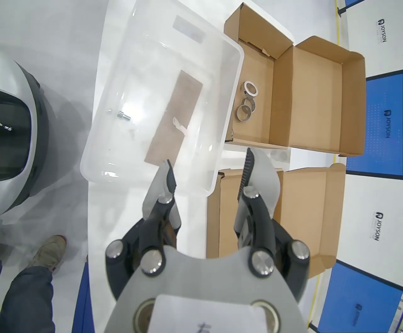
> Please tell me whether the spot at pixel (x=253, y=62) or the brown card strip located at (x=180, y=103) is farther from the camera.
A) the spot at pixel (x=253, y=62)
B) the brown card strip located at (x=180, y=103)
A)
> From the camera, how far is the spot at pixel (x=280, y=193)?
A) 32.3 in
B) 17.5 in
B)
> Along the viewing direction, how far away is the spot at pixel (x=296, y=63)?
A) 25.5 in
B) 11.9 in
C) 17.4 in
C)
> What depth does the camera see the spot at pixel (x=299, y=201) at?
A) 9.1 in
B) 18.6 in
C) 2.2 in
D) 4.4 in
B)
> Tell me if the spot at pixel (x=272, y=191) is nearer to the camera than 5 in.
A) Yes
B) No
A)
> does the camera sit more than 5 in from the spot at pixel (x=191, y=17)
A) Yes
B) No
A)
